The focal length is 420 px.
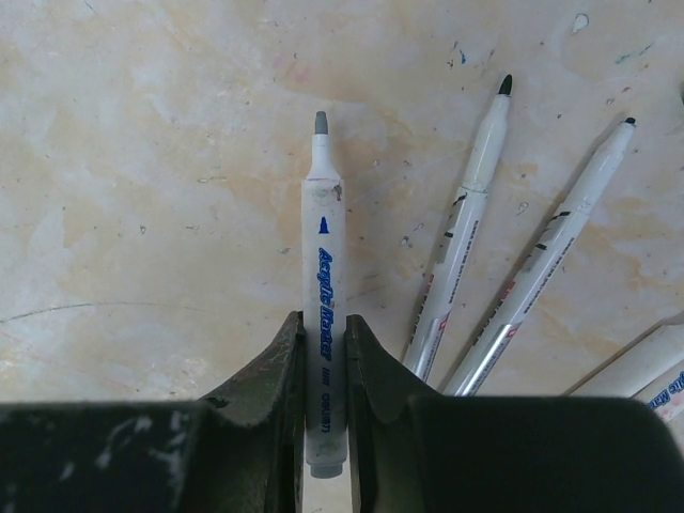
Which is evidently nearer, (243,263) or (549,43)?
(549,43)

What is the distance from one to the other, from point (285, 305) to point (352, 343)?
0.055 m

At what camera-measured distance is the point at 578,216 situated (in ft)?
0.442

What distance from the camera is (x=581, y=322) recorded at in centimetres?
16.0

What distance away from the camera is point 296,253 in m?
0.150

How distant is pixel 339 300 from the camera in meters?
0.123

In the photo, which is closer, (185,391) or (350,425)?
(350,425)

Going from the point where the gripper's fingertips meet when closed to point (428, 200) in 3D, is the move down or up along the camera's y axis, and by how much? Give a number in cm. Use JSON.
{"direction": "up", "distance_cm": 4.0}

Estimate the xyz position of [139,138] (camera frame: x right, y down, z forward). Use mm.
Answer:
(-66, -40, 135)

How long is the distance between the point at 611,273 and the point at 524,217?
42mm

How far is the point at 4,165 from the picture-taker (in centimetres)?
13.9

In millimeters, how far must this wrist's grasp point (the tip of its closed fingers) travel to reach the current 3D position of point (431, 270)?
40

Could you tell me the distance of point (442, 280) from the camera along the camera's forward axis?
14.4 centimetres

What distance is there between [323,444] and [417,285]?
6.4 cm

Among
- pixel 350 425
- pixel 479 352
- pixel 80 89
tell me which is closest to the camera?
pixel 350 425

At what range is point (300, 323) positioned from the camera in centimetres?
12.6

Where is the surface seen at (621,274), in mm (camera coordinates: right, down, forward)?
(103, 5, 152)

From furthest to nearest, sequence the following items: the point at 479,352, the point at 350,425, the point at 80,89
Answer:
the point at 479,352, the point at 80,89, the point at 350,425

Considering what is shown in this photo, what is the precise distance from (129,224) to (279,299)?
59 millimetres

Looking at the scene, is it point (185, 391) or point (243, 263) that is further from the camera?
point (185, 391)

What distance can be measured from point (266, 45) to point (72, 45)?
0.059 meters

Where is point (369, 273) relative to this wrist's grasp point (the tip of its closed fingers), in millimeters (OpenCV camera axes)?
(14, -15, 4)

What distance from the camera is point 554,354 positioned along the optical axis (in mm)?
166

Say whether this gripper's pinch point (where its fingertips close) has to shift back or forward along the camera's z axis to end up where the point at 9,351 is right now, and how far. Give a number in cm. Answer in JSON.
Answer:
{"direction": "forward", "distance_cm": 1.9}

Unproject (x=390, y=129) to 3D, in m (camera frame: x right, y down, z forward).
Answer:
(0.016, -0.042, 0.134)

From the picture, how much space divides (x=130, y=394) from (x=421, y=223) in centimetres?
13.9

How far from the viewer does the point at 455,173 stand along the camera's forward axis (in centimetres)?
13.9
